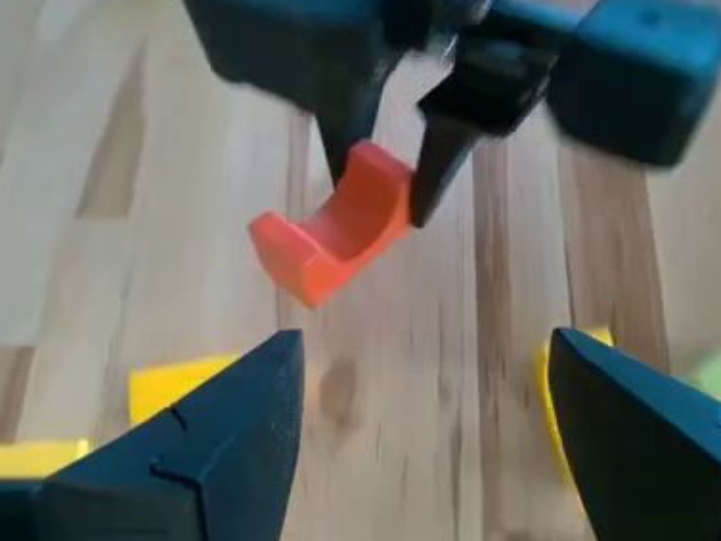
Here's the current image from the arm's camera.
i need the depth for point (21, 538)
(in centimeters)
3.6 centimeters
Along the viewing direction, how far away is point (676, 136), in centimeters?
15.3 centimeters
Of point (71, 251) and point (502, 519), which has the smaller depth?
Point (502, 519)
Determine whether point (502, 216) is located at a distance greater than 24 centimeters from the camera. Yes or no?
Yes
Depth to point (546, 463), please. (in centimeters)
27.8 centimeters
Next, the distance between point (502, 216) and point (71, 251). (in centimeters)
22.8 centimeters
